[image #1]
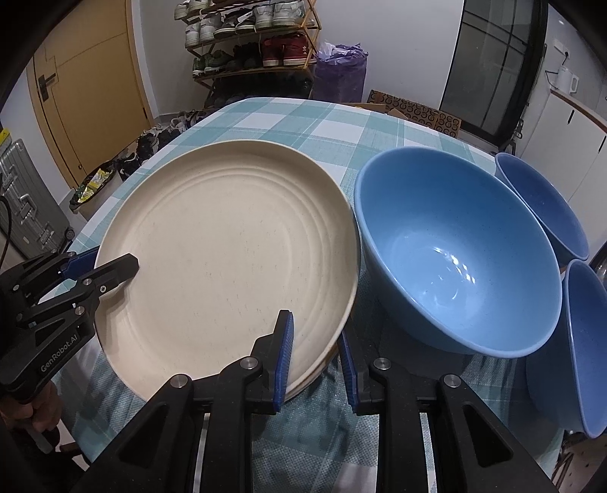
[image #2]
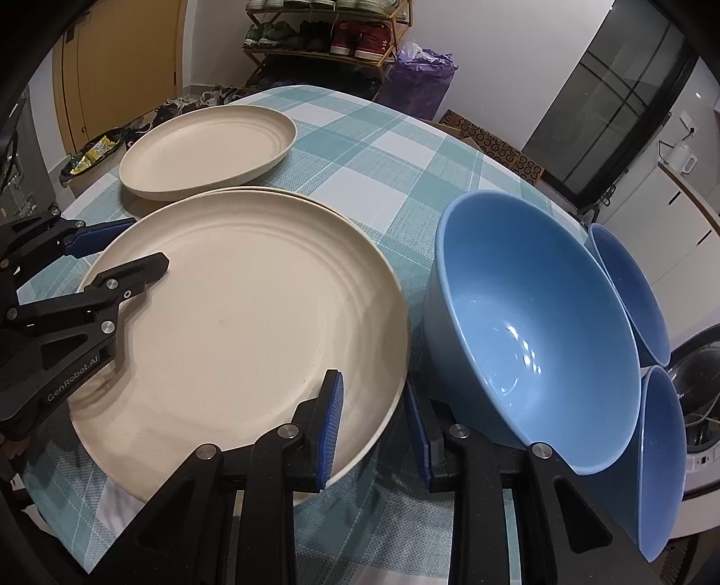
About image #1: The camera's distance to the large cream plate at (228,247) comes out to 16 centimetres.
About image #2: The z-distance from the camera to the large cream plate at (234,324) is 14 centimetres.
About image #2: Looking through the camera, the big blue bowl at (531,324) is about 19 centimetres away.
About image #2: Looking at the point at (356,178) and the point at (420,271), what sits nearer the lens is the point at (420,271).
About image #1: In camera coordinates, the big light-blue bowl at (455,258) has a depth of 19 centimetres.
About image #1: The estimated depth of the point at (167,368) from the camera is 11 centimetres.
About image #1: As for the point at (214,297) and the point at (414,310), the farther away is the point at (214,297).
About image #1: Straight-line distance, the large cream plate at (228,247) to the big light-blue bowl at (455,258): 20 centimetres.
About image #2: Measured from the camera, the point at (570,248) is 16 centimetres away.
